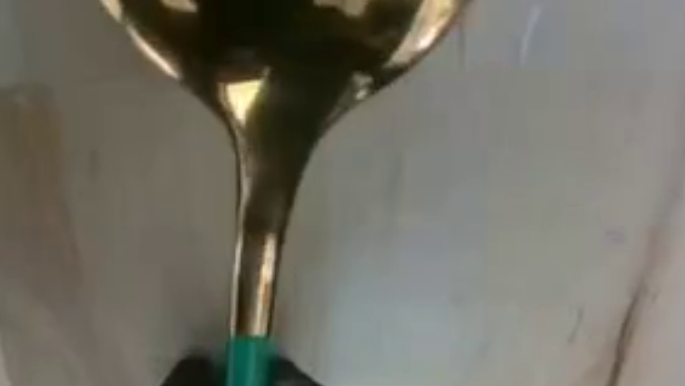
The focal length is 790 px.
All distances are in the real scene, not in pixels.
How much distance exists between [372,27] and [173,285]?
4.0cm

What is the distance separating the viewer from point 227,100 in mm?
84

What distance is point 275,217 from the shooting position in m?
0.092

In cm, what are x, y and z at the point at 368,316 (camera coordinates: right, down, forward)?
(0.3, 1.6, 10.7)

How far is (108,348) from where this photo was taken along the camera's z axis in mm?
101

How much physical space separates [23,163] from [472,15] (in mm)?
53

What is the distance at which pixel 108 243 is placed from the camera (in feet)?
0.310

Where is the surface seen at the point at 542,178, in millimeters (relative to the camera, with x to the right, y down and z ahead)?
(23, -1, 102)

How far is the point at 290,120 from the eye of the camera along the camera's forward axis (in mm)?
86

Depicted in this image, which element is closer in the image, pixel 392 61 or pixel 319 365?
pixel 392 61

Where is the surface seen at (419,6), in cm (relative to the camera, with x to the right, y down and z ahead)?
(0.7, -1.9, 8.5)

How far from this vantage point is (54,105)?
0.086 metres

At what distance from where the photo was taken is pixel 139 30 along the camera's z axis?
8.0cm

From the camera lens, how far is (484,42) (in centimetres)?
9.3

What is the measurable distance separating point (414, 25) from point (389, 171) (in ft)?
0.062

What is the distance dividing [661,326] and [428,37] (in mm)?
56

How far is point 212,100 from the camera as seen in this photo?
84 millimetres

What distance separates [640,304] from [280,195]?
0.175 ft

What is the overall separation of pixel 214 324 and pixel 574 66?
0.171ft
